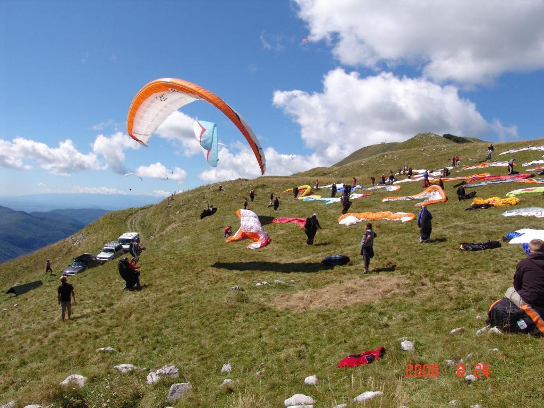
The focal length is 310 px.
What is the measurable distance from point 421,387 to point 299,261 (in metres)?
11.6

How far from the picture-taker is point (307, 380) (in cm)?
627

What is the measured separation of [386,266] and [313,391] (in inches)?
342

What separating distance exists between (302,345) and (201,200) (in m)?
42.9

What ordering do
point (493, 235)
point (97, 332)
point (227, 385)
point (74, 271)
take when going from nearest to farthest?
point (227, 385) → point (97, 332) → point (493, 235) → point (74, 271)

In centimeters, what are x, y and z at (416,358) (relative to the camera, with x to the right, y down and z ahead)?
(294, 314, 625)

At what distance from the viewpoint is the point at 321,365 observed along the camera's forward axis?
22.6ft

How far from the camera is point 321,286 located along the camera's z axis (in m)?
12.6

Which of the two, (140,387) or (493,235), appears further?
(493,235)

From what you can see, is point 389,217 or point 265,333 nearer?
point 265,333

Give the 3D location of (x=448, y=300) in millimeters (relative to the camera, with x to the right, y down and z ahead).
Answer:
(5055, 2768, 8828)

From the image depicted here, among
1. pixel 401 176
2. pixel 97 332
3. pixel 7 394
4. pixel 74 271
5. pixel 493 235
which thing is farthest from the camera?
pixel 401 176

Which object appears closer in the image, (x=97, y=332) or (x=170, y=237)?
(x=97, y=332)

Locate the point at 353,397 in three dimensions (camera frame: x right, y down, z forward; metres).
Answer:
(1.40, 3.33, 5.30)

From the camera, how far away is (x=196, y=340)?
30.7 ft

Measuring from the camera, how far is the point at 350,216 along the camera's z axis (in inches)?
925

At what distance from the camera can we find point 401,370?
5945mm

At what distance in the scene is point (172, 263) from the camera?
1992 centimetres

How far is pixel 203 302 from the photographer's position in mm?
12359

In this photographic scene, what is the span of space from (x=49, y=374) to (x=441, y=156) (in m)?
62.6

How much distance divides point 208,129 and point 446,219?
17.8 meters

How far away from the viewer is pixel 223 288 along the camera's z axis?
45.1 feet

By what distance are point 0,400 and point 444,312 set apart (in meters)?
11.4
